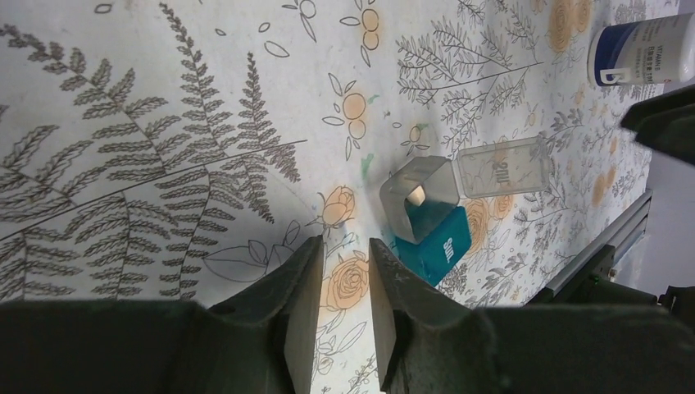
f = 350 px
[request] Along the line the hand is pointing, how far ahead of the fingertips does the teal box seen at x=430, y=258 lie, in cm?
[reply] 0.6 centimetres
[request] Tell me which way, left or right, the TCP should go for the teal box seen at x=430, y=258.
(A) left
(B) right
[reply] (B) right
